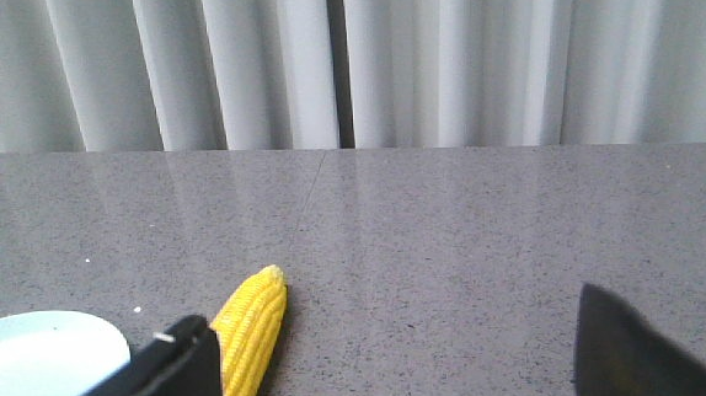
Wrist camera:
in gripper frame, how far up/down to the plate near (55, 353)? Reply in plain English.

In the tool frame, the vertical correction needed to align with the plate near (55, 353) is 210 mm down.

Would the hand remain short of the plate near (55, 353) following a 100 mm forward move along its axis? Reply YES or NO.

YES

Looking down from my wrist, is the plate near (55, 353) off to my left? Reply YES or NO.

YES

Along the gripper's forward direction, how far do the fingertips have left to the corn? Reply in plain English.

Along where the gripper points, the separation between its tips and the corn is 268 mm.

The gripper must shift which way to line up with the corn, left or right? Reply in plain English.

Horizontally, the corn is offset from the gripper to the left.

